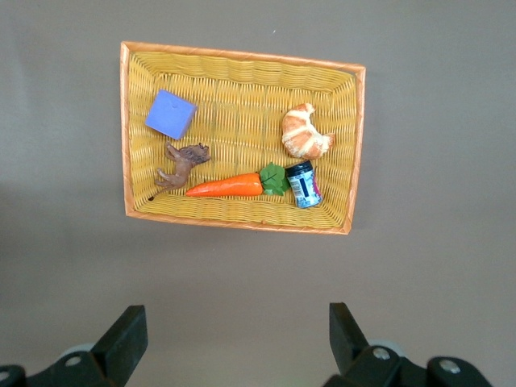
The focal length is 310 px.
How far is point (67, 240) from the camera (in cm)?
59.7
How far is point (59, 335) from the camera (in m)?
0.628
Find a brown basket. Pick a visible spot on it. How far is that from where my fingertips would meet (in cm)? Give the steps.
Where the fingertips would meet: pixel (239, 308), depth: about 16.4 cm
Brown basket: pixel (243, 92), depth: about 55.8 cm
Forward = object depth - fingertip depth = 55.8 - 16.4 = 39.4 cm
Right of the fingertips: about -1.9 cm
Down from the fingertips: about -24.3 cm
Total distance = sqrt(forward^2 + right^2 + down^2) = sqrt(39.4^2 + (-1.9)^2 + (-24.3)^2) = 46.3 cm
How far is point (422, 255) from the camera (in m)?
0.620
